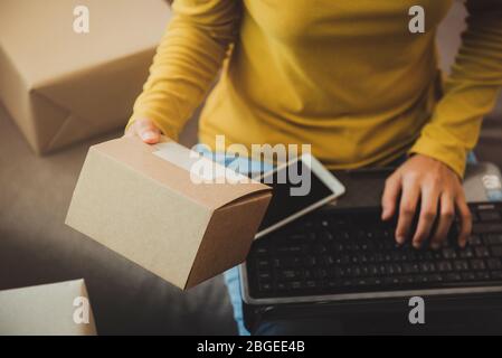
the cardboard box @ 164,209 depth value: 35.2 in
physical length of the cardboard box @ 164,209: 7.1 in
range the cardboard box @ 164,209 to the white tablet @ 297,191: 11.9 in
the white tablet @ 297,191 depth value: 45.6 in
